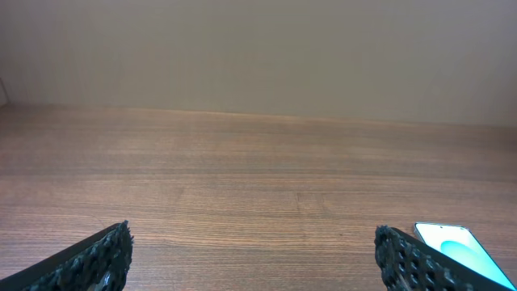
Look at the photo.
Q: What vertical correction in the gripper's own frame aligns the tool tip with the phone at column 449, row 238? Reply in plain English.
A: The TCP, moving up or down in the end effector's frame to center on the phone at column 449, row 238, needs to go 6.6 in down.
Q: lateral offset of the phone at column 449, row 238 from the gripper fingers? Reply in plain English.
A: The left/right gap between the gripper fingers and the phone at column 449, row 238 measures 9.2 in right.
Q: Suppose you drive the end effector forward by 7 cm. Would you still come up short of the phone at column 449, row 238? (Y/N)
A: Y
